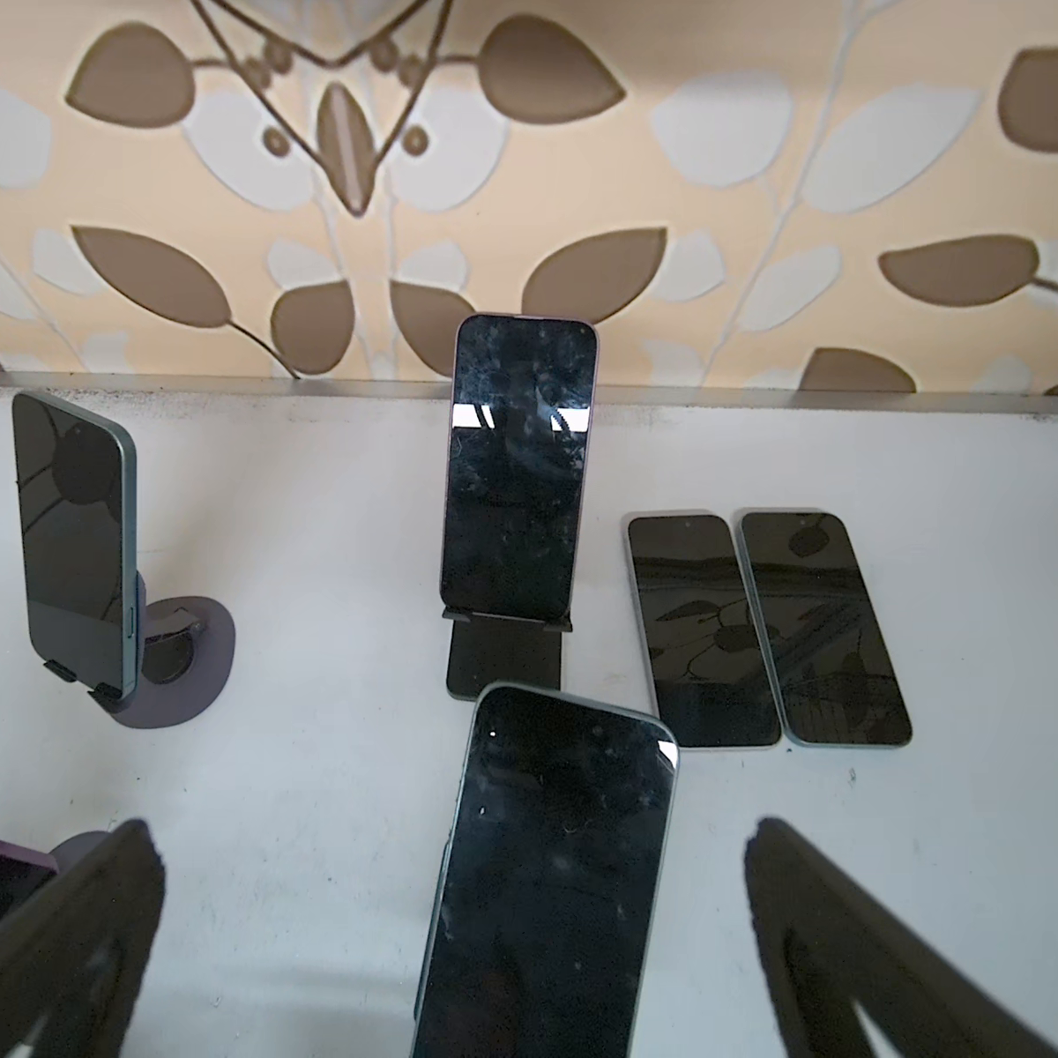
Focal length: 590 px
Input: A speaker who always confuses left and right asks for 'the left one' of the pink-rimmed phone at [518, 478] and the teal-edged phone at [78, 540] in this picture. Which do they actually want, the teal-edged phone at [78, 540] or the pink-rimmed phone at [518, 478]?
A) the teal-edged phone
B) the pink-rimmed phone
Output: B
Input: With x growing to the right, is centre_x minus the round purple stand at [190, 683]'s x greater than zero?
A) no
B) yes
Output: B
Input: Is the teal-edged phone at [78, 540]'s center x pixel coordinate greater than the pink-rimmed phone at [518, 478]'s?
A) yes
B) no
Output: B
